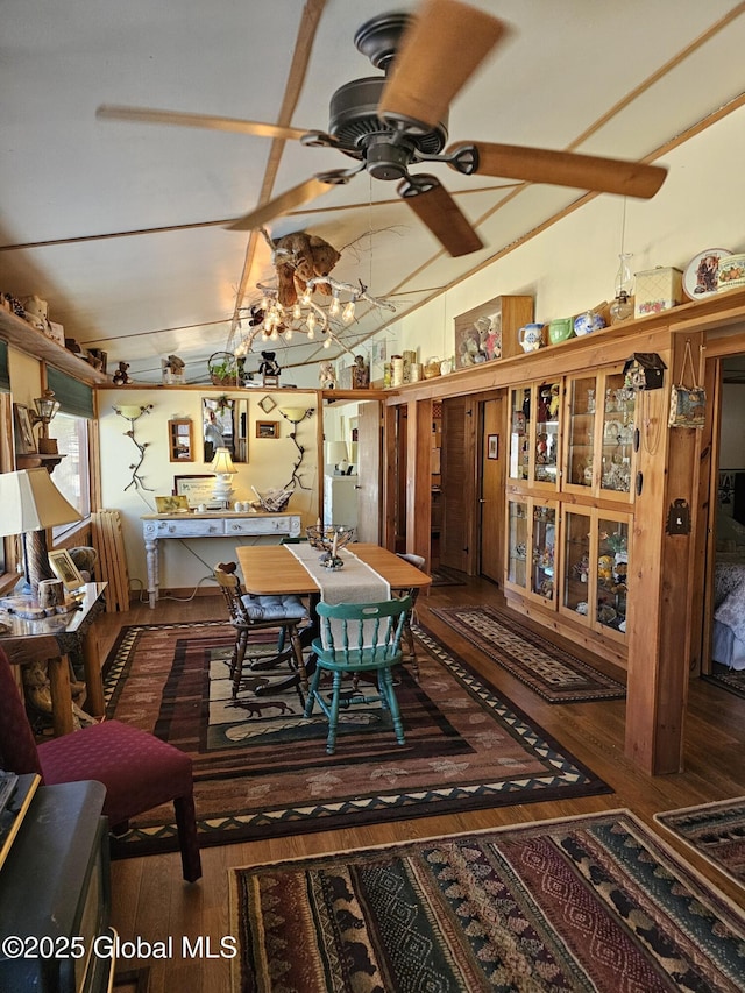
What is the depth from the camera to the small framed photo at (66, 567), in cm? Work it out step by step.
Opposite edges: (53, 550), (76, 589)
True size across the view: about 24.1 cm
Size in pixels = sqrt((76 - 53)^2 + (589 - 550)^2) = 45 px
Focal length: about 590 px
Depth = focal length * true size / size in pixels = 590 * 24.1 / 45 = 316.0 cm
